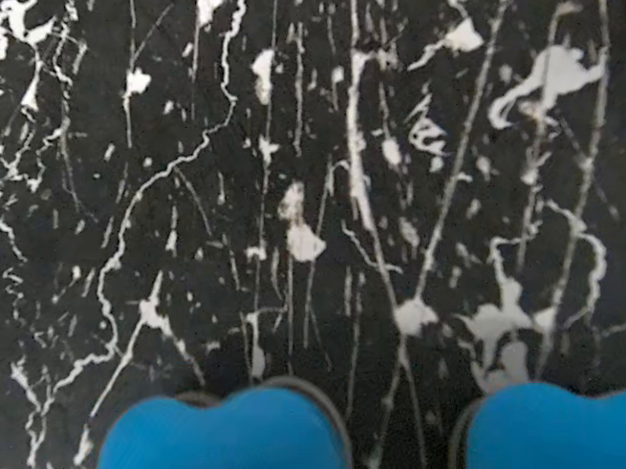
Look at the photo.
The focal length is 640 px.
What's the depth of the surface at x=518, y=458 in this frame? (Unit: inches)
About 3.8 in
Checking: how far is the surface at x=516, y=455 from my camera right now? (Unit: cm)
About 9.6 cm
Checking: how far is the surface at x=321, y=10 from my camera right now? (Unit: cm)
About 13.3 cm
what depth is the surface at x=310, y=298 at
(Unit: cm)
About 12.0 cm
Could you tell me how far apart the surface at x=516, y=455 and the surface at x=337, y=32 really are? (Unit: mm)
About 80 mm
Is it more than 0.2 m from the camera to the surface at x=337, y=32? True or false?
False
